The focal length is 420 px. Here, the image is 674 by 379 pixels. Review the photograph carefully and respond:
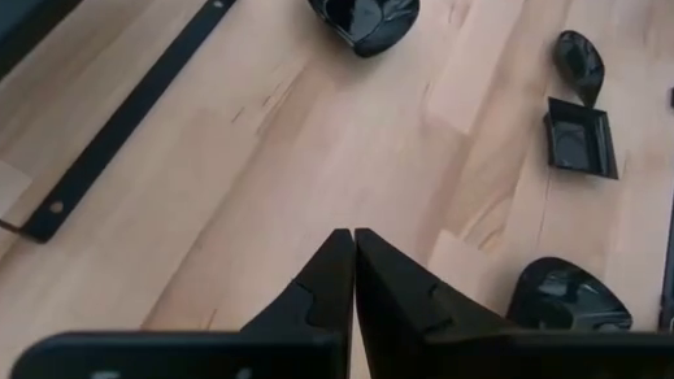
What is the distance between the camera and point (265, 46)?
293 millimetres

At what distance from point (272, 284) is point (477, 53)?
25.6 cm

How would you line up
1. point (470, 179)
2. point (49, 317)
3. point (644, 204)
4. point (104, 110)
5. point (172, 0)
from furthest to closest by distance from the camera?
1. point (644, 204)
2. point (470, 179)
3. point (172, 0)
4. point (104, 110)
5. point (49, 317)

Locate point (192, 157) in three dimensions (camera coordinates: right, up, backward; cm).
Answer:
(-8.9, 2.0, -25.5)

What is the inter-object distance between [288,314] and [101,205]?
0.686 ft

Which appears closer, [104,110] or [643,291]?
[104,110]

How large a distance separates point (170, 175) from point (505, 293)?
9.40 inches

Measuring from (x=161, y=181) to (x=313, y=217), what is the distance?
0.313ft

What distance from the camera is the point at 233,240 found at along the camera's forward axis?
249 mm

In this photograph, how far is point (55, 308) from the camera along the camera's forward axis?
21.0 centimetres

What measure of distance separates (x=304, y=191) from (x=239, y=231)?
49 mm

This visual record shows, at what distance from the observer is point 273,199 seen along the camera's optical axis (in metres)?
0.264

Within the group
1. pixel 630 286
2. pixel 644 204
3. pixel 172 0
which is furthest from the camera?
pixel 644 204

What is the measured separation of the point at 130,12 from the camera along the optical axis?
0.266 metres

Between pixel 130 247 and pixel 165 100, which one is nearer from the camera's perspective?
pixel 130 247

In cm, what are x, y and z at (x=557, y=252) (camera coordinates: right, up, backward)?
(16.7, -4.8, -32.7)

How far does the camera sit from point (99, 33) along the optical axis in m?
0.256

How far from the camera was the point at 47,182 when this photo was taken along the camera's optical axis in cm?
22.4

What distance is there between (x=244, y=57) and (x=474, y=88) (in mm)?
186

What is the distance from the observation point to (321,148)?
285 mm

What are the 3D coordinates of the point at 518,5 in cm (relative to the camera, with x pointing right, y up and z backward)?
(16.9, 17.1, -39.2)

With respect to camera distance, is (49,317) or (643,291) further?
(643,291)

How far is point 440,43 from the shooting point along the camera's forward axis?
0.347 metres
